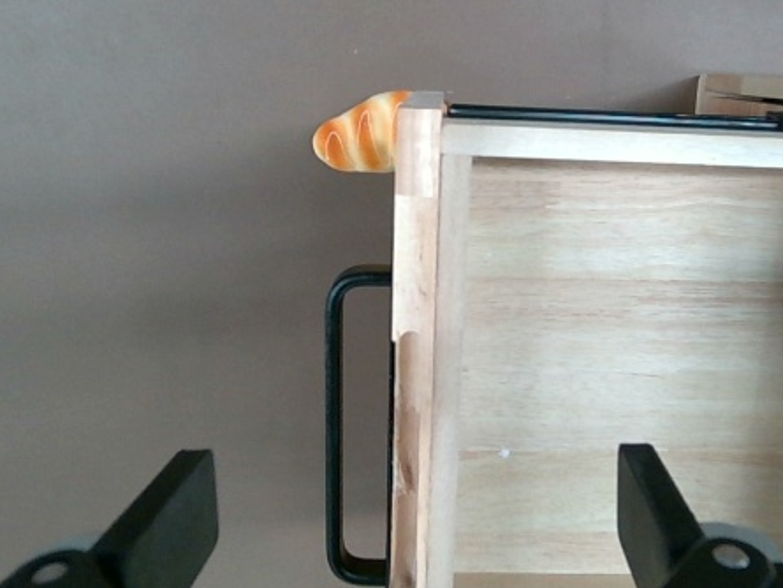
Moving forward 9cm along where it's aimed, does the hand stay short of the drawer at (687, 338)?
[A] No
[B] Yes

B

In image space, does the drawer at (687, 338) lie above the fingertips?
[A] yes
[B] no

A

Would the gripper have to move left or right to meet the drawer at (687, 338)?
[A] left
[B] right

B

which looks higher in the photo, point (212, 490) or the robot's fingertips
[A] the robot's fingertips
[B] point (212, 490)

A

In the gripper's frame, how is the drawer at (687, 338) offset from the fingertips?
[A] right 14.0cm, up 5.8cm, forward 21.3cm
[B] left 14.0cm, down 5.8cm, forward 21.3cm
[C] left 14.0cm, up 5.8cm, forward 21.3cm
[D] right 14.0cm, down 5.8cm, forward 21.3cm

D

